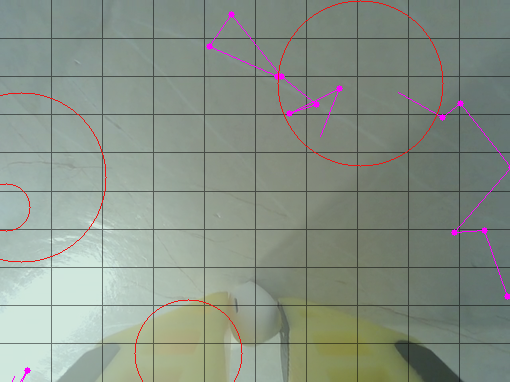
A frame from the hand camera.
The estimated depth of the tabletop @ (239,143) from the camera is 2.7 inches.
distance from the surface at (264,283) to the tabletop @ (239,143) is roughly 1.7 inches
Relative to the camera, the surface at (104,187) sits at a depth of 3.5 inches.
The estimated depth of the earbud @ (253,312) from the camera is 3.2 inches.
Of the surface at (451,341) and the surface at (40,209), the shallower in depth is the surface at (451,341).
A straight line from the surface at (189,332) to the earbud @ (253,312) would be 0.8 inches long.
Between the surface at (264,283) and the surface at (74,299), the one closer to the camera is the surface at (264,283).
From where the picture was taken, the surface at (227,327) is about 3.1 inches away.
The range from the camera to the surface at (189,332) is 2.7 inches.
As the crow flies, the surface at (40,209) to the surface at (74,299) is 1.9 inches.
